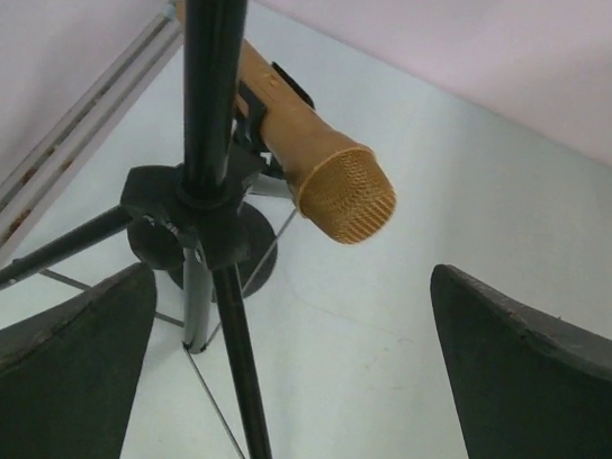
Q1. In which horizontal direction in the image must the tan microphone near 343,192 be moved to line up with the gripper? Answer in JSON.
A1. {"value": "left"}

Q2. Which way — right or left — should the gripper move to back off from the tripod leg near 108,224? Answer in JSON.
A2. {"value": "right"}

